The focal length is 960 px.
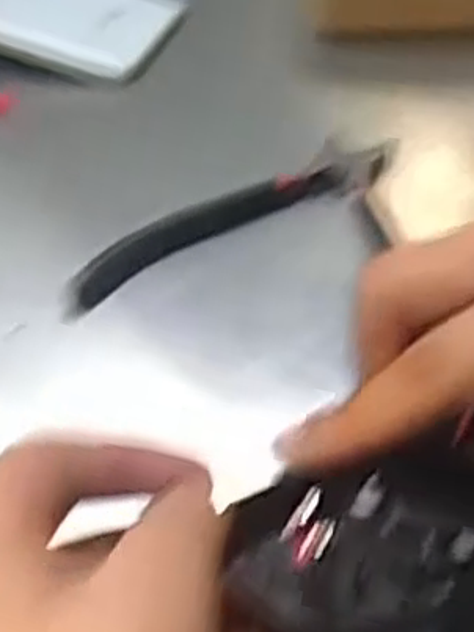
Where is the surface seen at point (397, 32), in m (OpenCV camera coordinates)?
(0.081, -0.144, 0.480)

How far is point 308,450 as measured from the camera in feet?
0.828

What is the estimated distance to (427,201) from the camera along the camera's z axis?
0.526 metres

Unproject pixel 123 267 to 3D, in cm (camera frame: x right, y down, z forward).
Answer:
(-4.3, -1.9, 35.8)

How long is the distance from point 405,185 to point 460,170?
0.030m

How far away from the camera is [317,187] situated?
390 mm

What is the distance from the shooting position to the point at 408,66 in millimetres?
478

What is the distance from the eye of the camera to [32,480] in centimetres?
21.6

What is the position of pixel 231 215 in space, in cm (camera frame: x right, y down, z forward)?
(-0.2, -4.0, 37.6)

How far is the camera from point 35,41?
1.516ft

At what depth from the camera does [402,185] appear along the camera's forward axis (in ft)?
1.714

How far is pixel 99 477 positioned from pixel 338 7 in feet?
1.014

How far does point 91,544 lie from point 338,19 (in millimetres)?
317

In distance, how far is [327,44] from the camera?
479mm

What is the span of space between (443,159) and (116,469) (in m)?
0.325

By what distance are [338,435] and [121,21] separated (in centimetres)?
31.3

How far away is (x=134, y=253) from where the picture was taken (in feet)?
1.179

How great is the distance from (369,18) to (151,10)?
0.117 metres

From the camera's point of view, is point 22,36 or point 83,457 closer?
point 83,457
